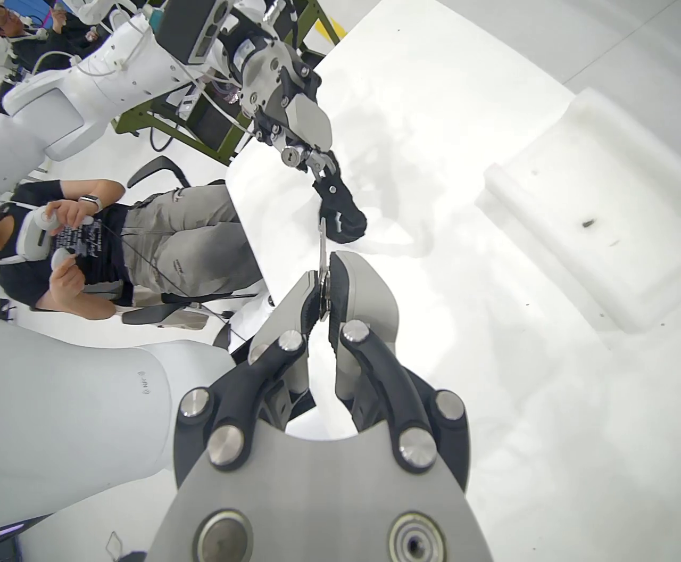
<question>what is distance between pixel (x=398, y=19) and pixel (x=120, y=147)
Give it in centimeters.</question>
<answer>299 centimeters</answer>
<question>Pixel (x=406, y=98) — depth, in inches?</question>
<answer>18 inches</answer>
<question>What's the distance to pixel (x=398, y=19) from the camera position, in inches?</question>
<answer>19 inches</answer>
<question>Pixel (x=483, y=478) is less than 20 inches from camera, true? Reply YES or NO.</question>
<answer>YES</answer>
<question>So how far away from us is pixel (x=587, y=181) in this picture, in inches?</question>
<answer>12 inches</answer>
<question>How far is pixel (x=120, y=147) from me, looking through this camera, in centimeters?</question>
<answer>239 centimeters</answer>
